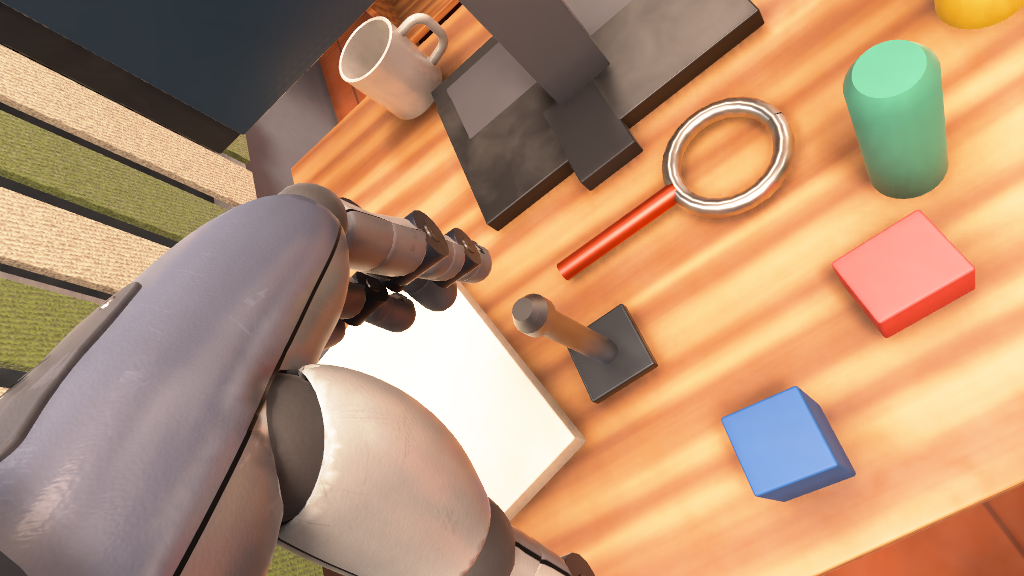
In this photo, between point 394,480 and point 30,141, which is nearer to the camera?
point 394,480

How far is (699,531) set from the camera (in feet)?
1.50

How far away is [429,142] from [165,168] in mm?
755

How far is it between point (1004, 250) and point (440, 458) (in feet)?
1.45

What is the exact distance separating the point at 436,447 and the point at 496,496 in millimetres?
450

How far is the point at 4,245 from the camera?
888mm

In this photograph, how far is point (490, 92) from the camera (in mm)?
688

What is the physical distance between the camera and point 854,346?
1.435ft

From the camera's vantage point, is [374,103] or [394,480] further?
[374,103]

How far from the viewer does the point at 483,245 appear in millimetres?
655

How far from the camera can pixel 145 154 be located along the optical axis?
1224 mm

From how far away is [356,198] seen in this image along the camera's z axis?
0.80 metres

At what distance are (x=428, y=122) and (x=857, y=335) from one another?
1.689 ft

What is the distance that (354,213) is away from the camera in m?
0.15

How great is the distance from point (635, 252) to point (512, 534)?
44.7 cm

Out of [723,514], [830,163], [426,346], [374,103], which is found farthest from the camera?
[374,103]

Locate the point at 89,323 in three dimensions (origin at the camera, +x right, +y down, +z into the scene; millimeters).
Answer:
(-64, 5, 98)

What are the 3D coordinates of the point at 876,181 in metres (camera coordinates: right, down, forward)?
(0.248, -0.073, 0.444)

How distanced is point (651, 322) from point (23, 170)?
987mm

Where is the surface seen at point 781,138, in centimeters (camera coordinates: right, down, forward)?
(20.5, -11.3, 49.5)

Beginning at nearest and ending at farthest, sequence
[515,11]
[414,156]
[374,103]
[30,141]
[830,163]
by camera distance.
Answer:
[830,163]
[515,11]
[414,156]
[374,103]
[30,141]

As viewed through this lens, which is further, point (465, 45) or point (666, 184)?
point (465, 45)

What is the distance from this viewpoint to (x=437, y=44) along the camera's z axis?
0.80 metres
